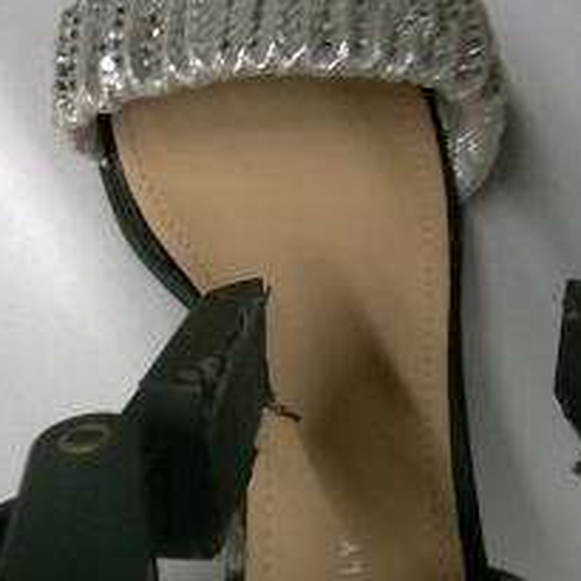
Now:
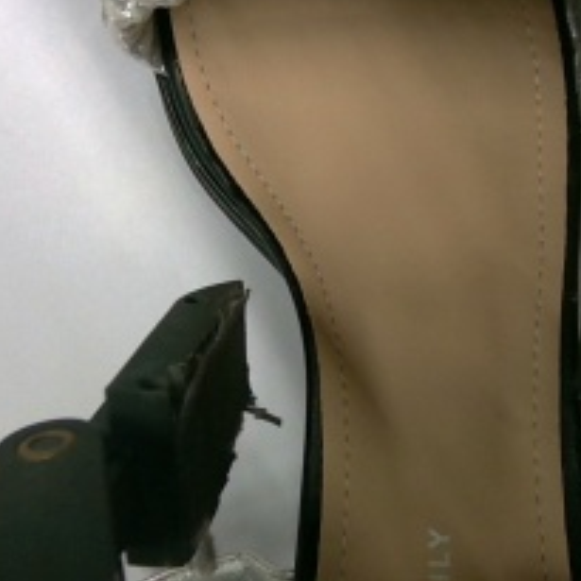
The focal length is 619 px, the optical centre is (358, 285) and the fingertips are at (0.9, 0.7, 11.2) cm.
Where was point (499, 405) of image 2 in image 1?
[397, 430]
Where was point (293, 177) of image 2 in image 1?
[218, 248]
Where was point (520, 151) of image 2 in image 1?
[407, 218]
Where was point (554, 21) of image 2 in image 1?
[428, 115]
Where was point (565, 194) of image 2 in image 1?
[448, 253]
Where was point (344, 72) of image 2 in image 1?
[259, 159]
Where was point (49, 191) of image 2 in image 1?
[1, 271]
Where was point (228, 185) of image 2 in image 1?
[162, 258]
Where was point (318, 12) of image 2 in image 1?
[233, 115]
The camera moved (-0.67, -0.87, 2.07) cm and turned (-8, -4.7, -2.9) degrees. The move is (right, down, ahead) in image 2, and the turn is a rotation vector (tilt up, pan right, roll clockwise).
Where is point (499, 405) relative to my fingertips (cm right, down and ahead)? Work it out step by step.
Same point in image 1: (397, 430)
Lens distortion: small
With the camera's turn undone = (397, 430) rotated by (8, 4.7, 2.9) degrees = (442, 345)
Parallax in y = 345 - 405 = -60 px
Pixels from centre = 345 - 285 = 60 px
Depth = (focal length * move down - pixels from centre * move ahead) / parallax = (619 * (-0.87) - 60 * 2.07) / (-60) = (-538.53 - 124.2) / (-60) = -662.73 / (-60) = 11.0 cm
Right of the camera = (x - centre x) * depth / focal length = (499 - 358) * 11.0 / 619 = 2.5 cm
Down from the camera = (y - centre y) * depth / focal length = (405 - 285) * 11.0 / 619 = 2.1 cm
From the fingertips = (right, down, depth) - fingertips = (2.5, 2.1, 11.0) - (0.9, 0.7, 11.2) = (1.6, 1.4, -0.2) cm
Between the fingers? maybe
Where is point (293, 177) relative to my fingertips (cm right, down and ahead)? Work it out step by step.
Same point in image 1: (218, 248)
Lens distortion: small
With the camera's turn undone = (218, 248) rotated by (8, 4.7, 2.9) degrees = (273, 155)
Parallax in y = 155 - 177 = -22 px
Pixels from centre = 155 - 285 = -130 px
Depth = (focal length * move down - pixels from centre * move ahead) / parallax = (619 * (-0.87) - (-130) * 2.07) / (-22) = (-538.53 - (-269.1)) / (-22) = -269.43 / (-22) = 12.2 cm
Right of the camera = (x - centre x) * depth / focal length = (293 - 358) * 12.2 / 619 = -1.3 cm
Down from the camera = (y - centre y) * depth / focal length = (177 - 285) * 12.2 / 619 = -2.1 cm
From the fingertips = (right, down, depth) - fingertips = (-1.3, -2.1, 12.2) - (0.9, 0.7, 11.2) = (-2.2, -2.8, 1.0) cm
Between the fingers? no
